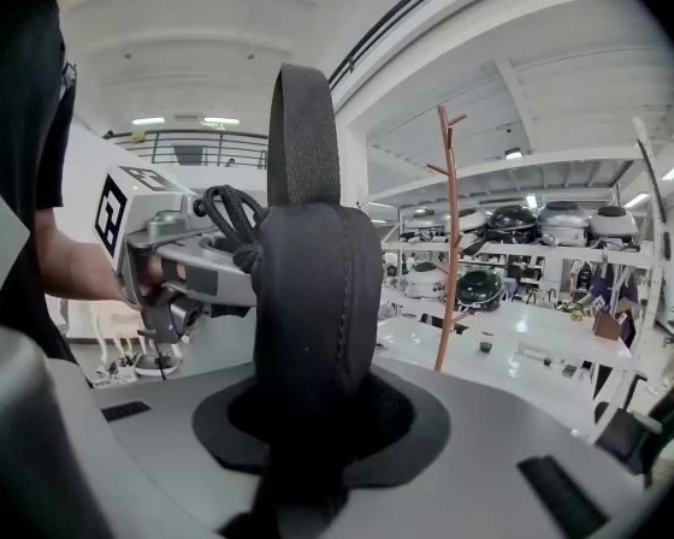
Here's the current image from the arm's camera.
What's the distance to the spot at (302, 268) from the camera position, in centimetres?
~7cm
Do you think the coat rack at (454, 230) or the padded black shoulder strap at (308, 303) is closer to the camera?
the padded black shoulder strap
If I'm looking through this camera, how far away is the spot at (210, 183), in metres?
~3.25m
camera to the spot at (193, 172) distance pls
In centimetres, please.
~303cm
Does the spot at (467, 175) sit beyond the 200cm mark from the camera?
nope
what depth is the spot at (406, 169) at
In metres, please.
~3.16m
